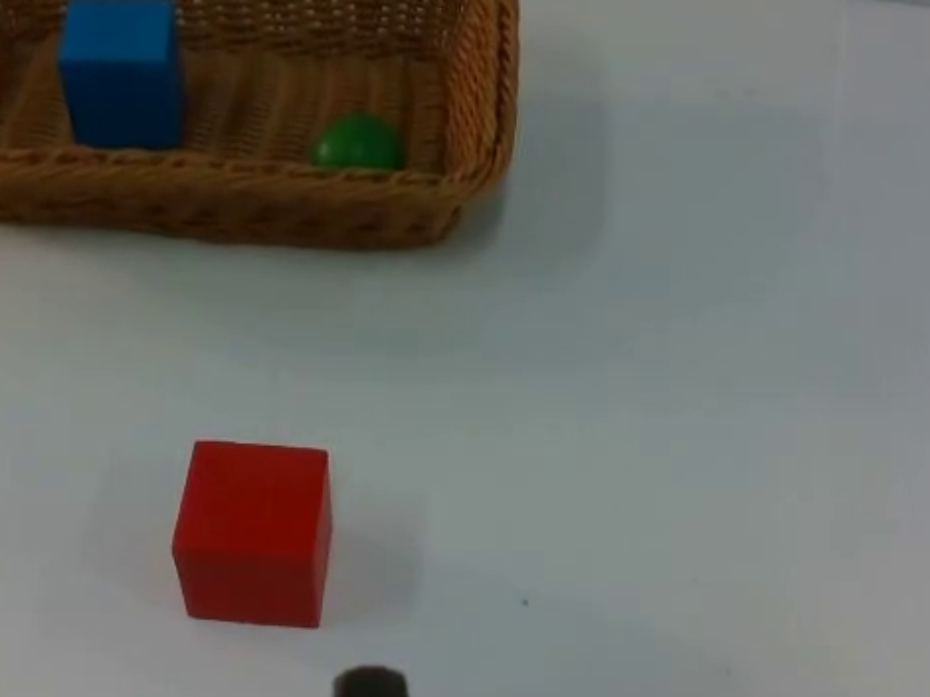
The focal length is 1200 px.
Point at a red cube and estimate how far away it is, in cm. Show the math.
Position in the image: (256, 515)
Edge pixels: (244, 622), (258, 445)
Size in pixels = √((258 - 244)² + (622 - 445)²) = 178 px
Physical size ≈ 6.6 cm
Distance = focal length × physical size / size in pixels = 1200 × 6.6 / 178 = 44.5 cm
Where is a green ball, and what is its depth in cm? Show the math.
Position in the image: (357, 139)
Edge pixels: (320, 139), (401, 142)
Size in pixels = √((401 - 320)² + (142 - 139)²) = 81 px
Physical size ≈ 3.7 cm
Distance = focal length × physical size / size in pixels = 1200 × 3.7 / 81 = 54.8 cm
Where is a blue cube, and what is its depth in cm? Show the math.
Position in the image: (119, 44)
Edge pixels: (60, 72), (181, 72)
Size in pixels = 181 - 60 = 121 px
Physical size ≈ 5.5 cm
Distance = focal length × physical size / size in pixels = 1200 × 5.5 / 121 = 54.5 cm
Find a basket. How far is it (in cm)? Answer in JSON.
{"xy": [307, 30], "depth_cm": 64.1}
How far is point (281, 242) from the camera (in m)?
0.57
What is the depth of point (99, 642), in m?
0.44
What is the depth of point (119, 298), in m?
0.56
